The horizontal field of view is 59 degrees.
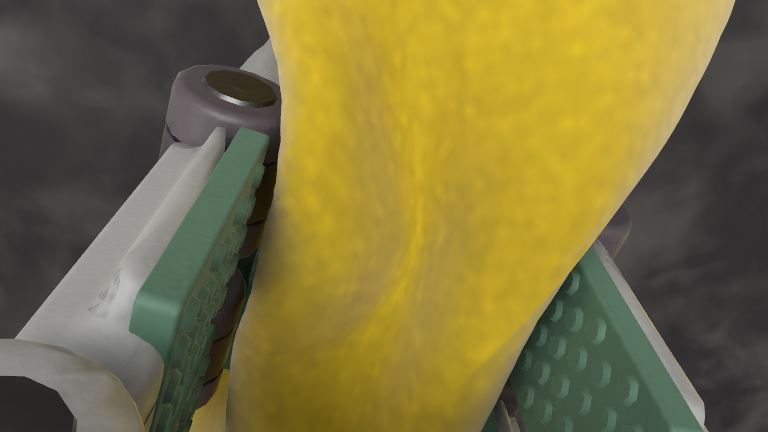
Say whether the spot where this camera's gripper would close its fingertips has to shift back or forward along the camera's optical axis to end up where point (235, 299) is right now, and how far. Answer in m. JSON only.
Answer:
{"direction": "back", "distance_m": 0.031}

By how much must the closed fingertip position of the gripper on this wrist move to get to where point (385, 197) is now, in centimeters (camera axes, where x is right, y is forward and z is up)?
(0.5, -4.9, -0.2)

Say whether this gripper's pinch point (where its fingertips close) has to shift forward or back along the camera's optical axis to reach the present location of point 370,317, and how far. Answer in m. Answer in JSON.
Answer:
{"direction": "back", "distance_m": 0.044}

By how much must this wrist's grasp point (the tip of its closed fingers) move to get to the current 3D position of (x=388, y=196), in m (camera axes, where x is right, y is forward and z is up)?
(0.005, -0.049, -0.002)

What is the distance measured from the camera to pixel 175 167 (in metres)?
0.075

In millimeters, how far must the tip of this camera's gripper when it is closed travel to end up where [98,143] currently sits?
178

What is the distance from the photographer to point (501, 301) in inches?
2.92

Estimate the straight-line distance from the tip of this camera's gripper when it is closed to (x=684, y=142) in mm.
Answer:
191

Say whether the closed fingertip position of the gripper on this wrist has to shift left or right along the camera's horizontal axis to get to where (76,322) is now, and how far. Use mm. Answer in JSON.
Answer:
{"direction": "left", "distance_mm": 19}

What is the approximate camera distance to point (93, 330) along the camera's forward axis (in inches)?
2.03

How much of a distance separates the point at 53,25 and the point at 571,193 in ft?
0.757

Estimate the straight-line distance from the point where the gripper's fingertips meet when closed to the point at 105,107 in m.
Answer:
0.171

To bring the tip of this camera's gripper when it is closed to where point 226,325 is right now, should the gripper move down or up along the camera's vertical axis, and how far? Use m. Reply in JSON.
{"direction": "down", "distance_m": 0.020}

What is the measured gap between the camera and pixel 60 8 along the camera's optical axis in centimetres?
24.2

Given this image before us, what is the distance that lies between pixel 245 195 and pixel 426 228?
0.023m

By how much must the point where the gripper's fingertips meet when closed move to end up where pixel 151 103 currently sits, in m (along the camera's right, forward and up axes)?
(-0.084, 0.131, 0.039)

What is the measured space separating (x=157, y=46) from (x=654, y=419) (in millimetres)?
231

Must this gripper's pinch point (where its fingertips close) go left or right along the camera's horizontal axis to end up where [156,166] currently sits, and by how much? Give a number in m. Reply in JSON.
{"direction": "left", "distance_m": 0.021}

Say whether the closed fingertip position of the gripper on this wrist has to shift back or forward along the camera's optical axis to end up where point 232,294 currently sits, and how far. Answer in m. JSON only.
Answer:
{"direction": "back", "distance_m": 0.030}

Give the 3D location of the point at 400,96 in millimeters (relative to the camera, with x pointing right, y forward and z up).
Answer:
(2, 80, 14)
